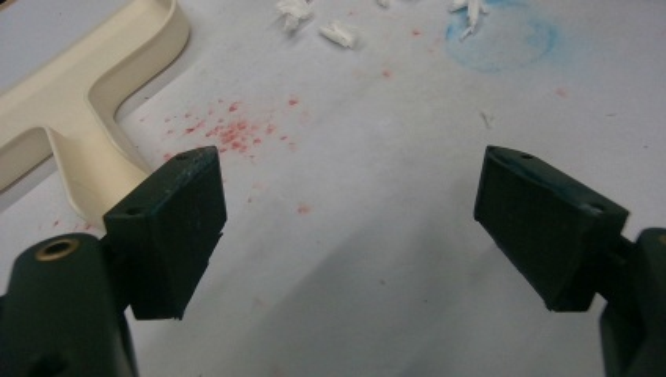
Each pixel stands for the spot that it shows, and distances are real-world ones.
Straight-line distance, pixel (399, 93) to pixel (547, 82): 58 millimeters.
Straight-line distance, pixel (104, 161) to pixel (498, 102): 185 millimeters.
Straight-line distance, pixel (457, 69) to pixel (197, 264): 131 millimeters.
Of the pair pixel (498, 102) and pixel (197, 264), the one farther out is pixel (498, 102).
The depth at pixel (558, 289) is 72 millimeters.
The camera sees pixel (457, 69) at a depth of 149 millimeters.
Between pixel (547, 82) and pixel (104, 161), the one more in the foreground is pixel (547, 82).
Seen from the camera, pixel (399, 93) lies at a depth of 151 millimeters.
